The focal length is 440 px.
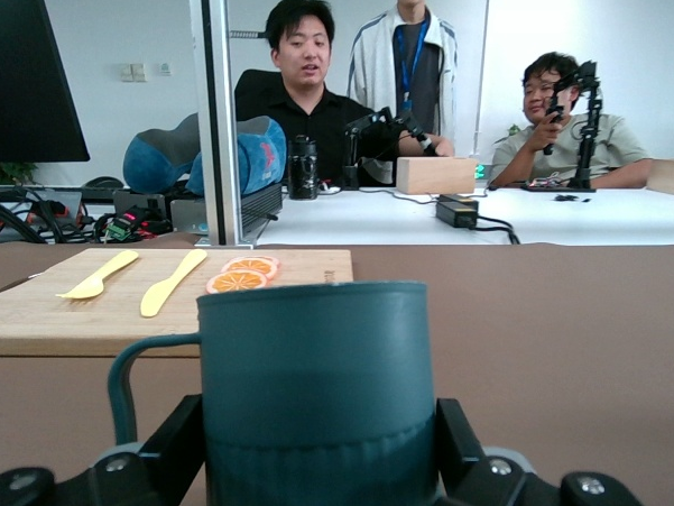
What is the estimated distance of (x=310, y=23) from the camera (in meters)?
1.167

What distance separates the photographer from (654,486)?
7.95 inches

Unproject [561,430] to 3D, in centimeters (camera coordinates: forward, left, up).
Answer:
(24.1, -12.8, -10.1)

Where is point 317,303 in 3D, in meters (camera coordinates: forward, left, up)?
(0.111, 0.005, -0.013)

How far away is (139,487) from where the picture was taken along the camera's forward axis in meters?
0.100

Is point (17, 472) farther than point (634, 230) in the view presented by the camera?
No

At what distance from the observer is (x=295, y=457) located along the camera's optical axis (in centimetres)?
10.8

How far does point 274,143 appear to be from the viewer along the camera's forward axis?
2.835ft

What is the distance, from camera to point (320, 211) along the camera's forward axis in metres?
0.946

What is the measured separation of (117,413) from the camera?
0.133 metres

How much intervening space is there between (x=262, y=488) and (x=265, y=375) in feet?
0.095

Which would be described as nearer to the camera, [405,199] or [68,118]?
[68,118]

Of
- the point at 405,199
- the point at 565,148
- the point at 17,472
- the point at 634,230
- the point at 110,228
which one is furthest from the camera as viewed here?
the point at 565,148

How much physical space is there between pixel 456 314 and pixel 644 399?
159 millimetres

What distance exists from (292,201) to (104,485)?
99.5 cm

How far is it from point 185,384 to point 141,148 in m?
0.613

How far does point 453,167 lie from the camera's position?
1.195 metres

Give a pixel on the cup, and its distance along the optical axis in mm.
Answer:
(317, 370), 109 mm
